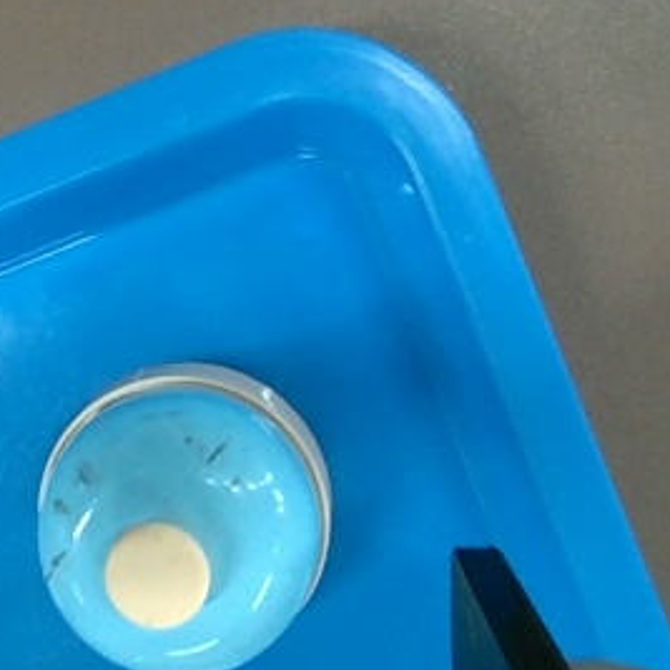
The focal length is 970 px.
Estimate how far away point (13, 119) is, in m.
0.225
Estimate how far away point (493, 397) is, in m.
0.189
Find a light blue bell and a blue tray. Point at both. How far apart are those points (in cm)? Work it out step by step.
Light blue bell: pixel (181, 523), depth ~ 18.4 cm
Blue tray: pixel (473, 186), depth ~ 18.4 cm
Gap in the image plane ~ 8.4 cm
Depth gap = 18.4 - 18.4 = 0.0 cm
Total distance = sqrt(gap in the image plane**2 + depth gap**2) = sqrt(8.4**2 + 0.0**2) = 8.4 cm
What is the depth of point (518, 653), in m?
0.117
